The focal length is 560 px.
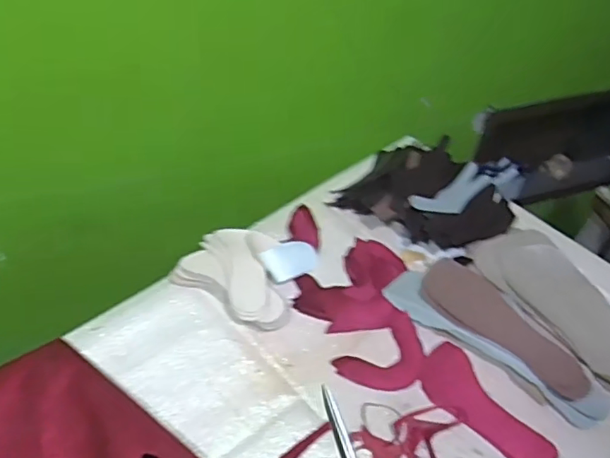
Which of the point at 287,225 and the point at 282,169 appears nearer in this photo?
the point at 287,225

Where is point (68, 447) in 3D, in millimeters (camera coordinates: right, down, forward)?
(-273, 251, 642)

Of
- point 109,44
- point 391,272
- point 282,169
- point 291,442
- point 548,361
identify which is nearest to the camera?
point 291,442

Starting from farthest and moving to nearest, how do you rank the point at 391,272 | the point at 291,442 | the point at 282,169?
the point at 282,169 > the point at 391,272 > the point at 291,442

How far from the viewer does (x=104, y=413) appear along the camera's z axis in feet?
2.150

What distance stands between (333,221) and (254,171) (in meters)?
0.926

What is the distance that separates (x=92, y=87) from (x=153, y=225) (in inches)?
18.04

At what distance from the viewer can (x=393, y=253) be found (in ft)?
2.916

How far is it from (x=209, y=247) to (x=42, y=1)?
112.4 cm

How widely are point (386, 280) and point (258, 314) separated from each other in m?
0.200

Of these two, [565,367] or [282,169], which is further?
[282,169]

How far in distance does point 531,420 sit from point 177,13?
144.4 cm

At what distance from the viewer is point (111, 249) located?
5.814 feet

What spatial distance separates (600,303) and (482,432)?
0.902 ft

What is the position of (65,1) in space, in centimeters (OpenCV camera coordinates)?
(-68.2, -64.6, 159.5)

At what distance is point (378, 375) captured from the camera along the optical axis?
0.742m

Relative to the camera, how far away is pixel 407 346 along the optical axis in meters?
0.773

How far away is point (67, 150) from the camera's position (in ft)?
5.374

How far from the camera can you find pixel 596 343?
76.6 cm

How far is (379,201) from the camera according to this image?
88.3cm

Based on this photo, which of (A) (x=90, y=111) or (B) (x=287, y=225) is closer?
(B) (x=287, y=225)

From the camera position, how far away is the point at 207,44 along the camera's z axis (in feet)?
5.545

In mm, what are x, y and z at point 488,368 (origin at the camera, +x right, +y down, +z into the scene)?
(245, 187, 746)
